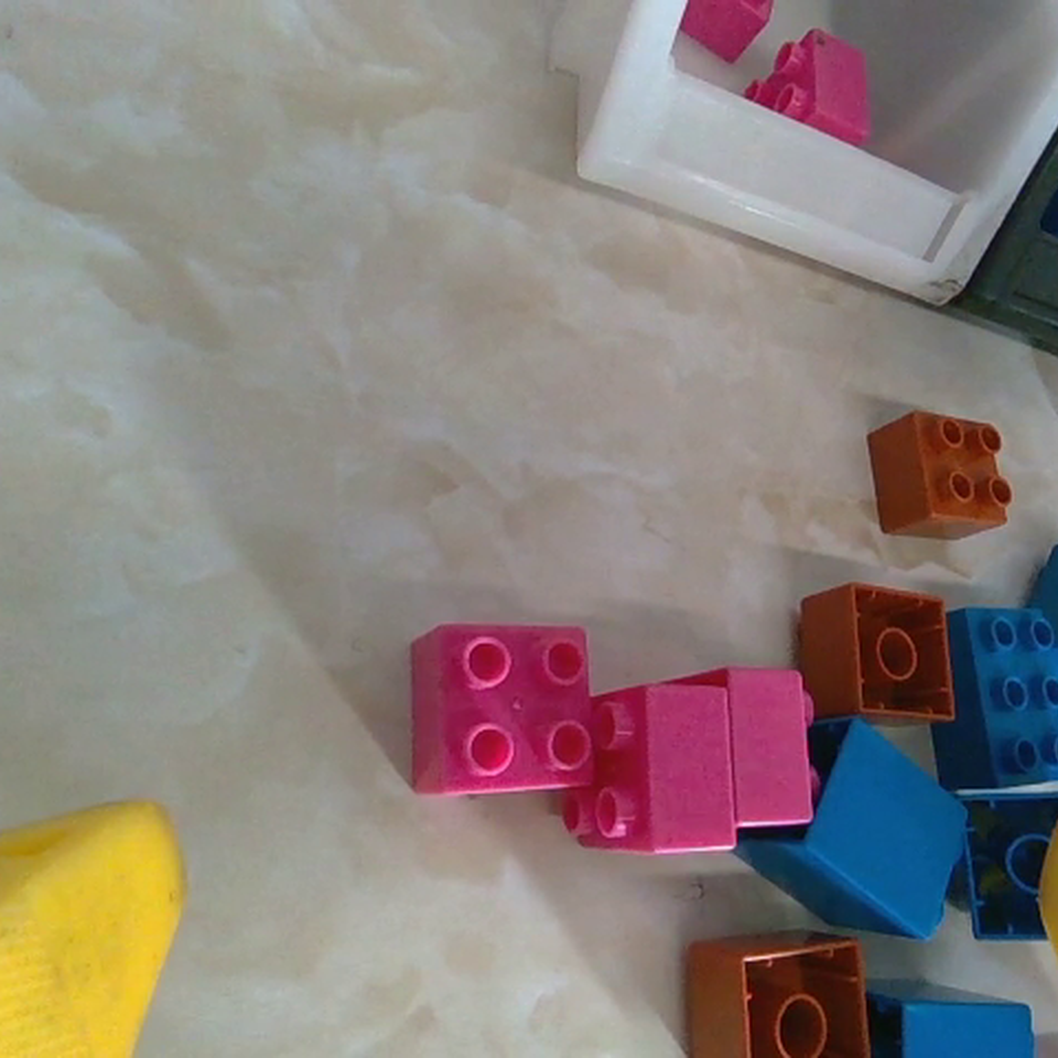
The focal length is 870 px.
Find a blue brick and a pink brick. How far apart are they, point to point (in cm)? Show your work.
Blue brick: at (871, 865), depth ≈ 18.2 cm
Pink brick: at (499, 688), depth ≈ 16.6 cm
Difference in the image plane ≈ 8.6 cm
Depth difference = 18.2 − 16.6 = 1.6 cm
Straight-line distance = √(difference in the image plane² + depth difference²) = √(8.6² + 1.6²) = 8.7 cm
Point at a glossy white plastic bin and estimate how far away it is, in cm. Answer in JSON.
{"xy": [975, 82], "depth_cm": 24.3}
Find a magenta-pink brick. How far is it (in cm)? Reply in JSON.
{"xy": [724, 34], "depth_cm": 26.7}
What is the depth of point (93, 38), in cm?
18.4
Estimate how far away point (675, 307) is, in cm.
24.0
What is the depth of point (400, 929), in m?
0.17
